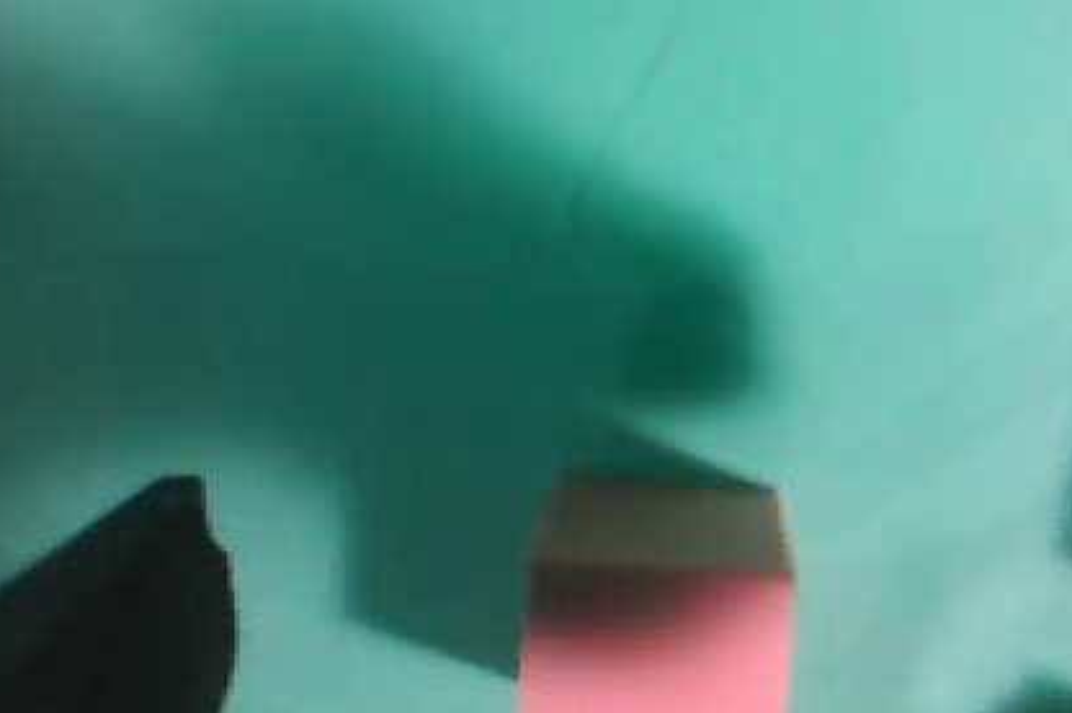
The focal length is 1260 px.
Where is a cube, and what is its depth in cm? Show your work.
Pixel: (653, 709)
Opposite edges: (524, 631), (791, 657)
Span in the image = √((791 - 524)² + (657 - 631)²) = 268 px
True span ≈ 2.8 cm
Distance from the camera = focal length · true span / span in the image = 1260 · 2.8 / 268 = 13.2 cm
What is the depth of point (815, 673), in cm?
17.4
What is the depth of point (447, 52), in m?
0.17
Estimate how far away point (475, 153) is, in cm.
16.8
